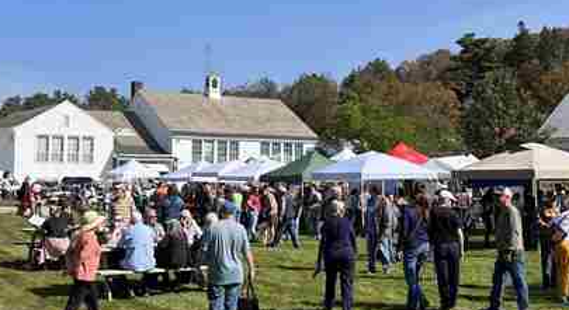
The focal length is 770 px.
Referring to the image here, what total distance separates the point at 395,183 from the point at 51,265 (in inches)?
841

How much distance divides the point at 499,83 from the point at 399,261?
25052 millimetres

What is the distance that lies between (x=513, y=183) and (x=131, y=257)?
10.4 metres

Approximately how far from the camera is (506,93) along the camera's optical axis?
130 feet

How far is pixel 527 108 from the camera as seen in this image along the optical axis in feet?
132

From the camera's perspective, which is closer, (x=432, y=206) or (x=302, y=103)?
(x=432, y=206)

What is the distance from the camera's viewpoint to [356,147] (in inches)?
2100

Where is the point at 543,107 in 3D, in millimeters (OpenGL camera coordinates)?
(21984, 4092, -66781)

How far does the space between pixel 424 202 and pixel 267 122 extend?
45.2 m

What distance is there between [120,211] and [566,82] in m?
58.8

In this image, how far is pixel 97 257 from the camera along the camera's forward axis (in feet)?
30.8

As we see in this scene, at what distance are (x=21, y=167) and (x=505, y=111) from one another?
2842cm

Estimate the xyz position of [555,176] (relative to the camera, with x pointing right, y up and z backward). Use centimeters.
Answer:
(620, -48, -1801)

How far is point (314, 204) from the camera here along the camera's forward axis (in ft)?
77.0

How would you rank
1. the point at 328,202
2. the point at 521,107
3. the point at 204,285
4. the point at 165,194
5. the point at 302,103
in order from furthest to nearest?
the point at 302,103, the point at 521,107, the point at 165,194, the point at 204,285, the point at 328,202

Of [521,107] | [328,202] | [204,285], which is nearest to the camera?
[328,202]

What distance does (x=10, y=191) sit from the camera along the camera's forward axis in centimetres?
3794

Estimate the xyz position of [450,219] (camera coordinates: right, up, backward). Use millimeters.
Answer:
(2288, -893, -10814)

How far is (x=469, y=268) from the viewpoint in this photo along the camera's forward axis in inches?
629

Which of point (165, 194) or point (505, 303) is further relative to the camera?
point (165, 194)

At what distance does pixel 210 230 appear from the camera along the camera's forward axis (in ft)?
29.5

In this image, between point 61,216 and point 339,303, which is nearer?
point 339,303

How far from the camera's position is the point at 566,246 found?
12128mm
